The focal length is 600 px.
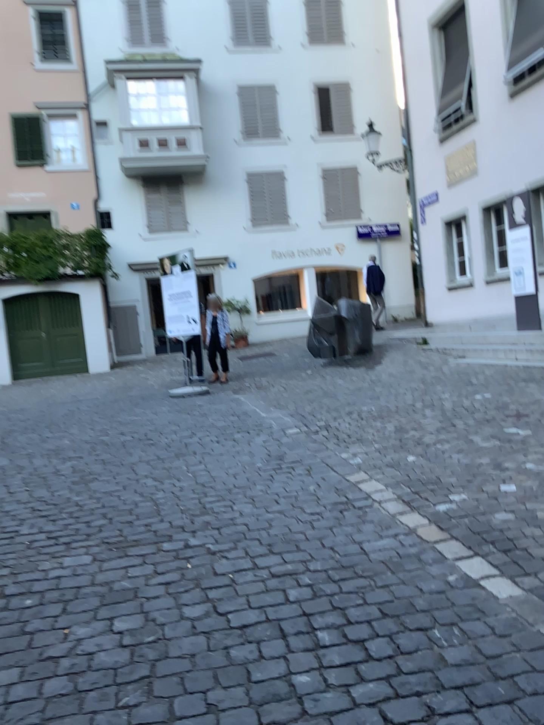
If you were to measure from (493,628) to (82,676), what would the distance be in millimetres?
1492

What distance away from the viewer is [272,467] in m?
4.55

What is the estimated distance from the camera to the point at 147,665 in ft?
7.08

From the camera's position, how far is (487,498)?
3.43m

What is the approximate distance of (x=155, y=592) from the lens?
106 inches

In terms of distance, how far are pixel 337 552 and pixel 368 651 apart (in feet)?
2.70

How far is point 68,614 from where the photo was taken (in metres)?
2.56

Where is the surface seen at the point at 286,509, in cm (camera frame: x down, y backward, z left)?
(93, -362, -9)

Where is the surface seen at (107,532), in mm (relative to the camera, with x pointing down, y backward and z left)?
(1028, -3477, 942)

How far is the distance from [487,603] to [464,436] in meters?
2.40

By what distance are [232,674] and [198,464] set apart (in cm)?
275

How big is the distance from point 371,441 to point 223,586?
2443 mm

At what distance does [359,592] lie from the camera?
8.38ft

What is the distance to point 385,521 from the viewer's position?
329 cm

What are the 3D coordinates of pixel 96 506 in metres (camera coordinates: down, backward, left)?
(1.00, -3.95, 1.15)

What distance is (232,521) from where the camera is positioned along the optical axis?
11.5ft

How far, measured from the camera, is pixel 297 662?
2119 millimetres
